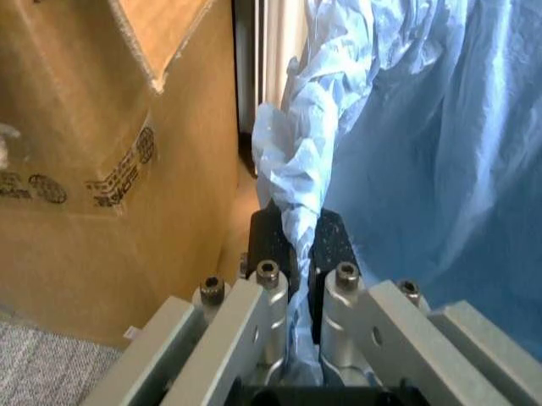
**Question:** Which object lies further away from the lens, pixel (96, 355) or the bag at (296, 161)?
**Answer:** That's pixel (96, 355).

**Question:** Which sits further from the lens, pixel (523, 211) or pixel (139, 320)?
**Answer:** Pixel (139, 320) is the more distant one.

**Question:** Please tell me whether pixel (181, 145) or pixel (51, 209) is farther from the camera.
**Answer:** Pixel (181, 145) sits farther back.

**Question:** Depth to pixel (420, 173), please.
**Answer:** I'd say 0.201 meters.

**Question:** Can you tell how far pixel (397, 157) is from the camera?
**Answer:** 0.198 meters, roughly.

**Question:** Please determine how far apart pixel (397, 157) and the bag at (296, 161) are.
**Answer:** Looks like 0.123 meters.

